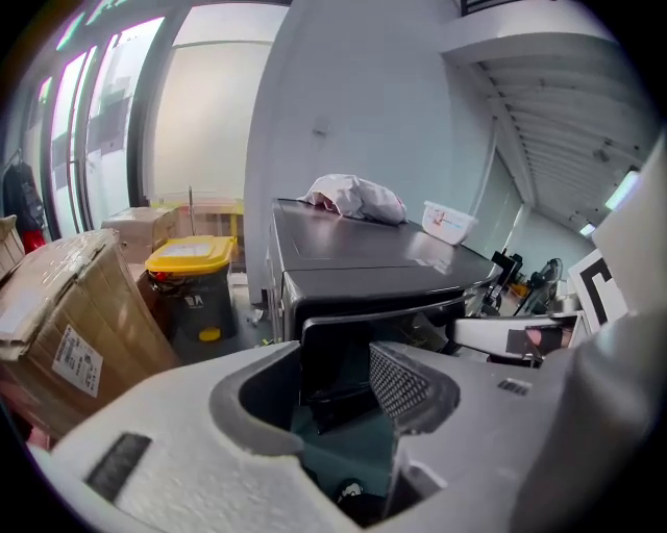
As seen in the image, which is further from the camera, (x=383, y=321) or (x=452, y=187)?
(x=452, y=187)

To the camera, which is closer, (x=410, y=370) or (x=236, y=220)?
(x=410, y=370)

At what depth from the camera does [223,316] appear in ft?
2.409

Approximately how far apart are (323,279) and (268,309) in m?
1.132

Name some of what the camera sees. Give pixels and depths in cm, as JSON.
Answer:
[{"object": "drawer", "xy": [345, 340], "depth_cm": 10.7}]

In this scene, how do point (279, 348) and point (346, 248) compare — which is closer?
point (279, 348)

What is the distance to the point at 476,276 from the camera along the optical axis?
0.649 feet

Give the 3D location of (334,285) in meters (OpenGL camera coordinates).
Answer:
(0.001, -0.016, -0.114)

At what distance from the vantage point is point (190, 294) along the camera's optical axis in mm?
553

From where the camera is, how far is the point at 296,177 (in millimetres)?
810

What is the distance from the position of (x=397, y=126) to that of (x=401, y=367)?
1.296m

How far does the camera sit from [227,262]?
630mm

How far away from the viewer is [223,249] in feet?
2.170

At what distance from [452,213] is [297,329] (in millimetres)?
491

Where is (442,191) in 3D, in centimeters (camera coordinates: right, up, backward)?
(102.0, 68.6, -120.5)

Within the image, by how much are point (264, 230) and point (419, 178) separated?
121.8 cm

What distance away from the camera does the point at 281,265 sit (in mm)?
130

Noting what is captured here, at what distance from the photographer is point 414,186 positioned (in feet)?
3.568
